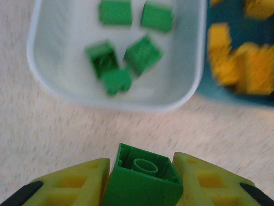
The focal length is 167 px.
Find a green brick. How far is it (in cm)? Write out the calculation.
Location: (143, 185)
Opposite edges: (111, 174), (181, 195)
Size in pixels = √((181 - 111)² + (195 - 174)²) = 73 px
True size ≈ 3.0 cm
Distance = focal length × true size / size in pixels = 167 × 3.0 / 73 = 6.9 cm
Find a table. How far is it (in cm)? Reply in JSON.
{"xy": [51, 137], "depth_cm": 19.6}
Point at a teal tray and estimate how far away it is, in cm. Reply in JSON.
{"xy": [227, 95], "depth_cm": 17.9}
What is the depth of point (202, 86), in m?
0.207
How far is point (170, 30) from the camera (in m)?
0.227
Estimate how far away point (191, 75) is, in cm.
17.2
